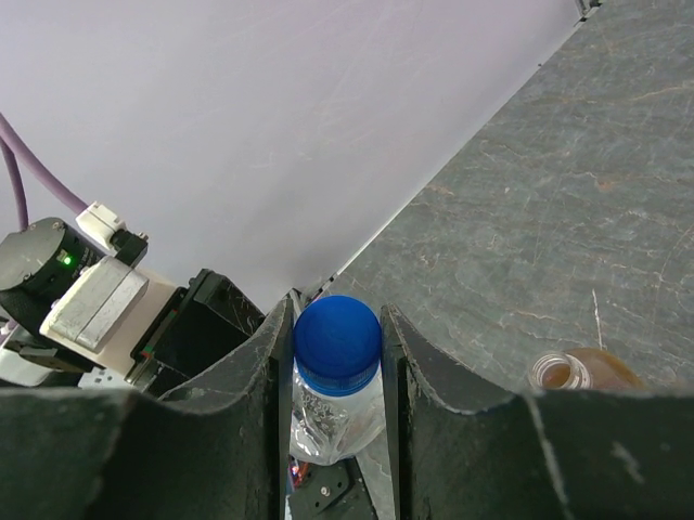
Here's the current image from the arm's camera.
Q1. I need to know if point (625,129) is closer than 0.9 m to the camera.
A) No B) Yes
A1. B) Yes

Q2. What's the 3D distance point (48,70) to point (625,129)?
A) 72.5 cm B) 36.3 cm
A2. A) 72.5 cm

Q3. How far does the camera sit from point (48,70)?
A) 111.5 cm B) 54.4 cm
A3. B) 54.4 cm

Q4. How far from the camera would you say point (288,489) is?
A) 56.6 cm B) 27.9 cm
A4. A) 56.6 cm

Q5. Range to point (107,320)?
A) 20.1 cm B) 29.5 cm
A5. A) 20.1 cm

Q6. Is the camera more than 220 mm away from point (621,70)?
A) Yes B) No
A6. A) Yes

